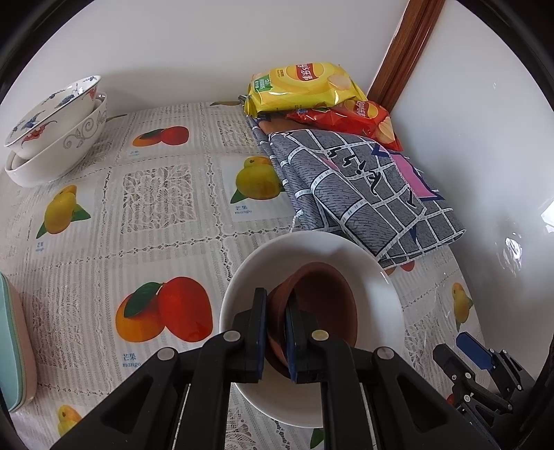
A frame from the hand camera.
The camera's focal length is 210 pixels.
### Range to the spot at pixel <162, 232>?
~17.6 centimetres.

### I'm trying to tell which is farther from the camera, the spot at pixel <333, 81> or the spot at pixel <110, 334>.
The spot at pixel <333, 81>.

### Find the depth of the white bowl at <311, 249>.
~14.2 centimetres.

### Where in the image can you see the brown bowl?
<325, 301>

